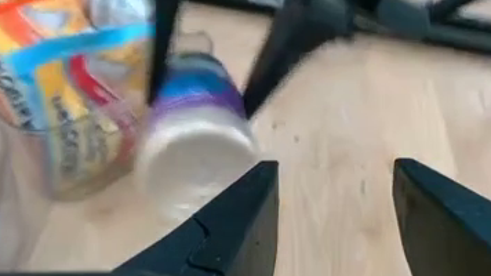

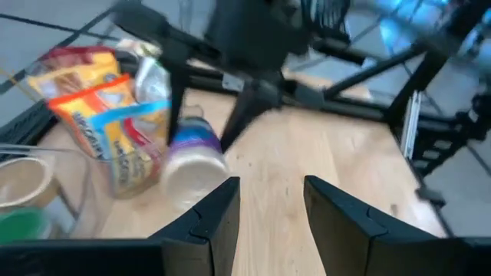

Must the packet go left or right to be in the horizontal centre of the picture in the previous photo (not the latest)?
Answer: right
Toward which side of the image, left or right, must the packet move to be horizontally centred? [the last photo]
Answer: right
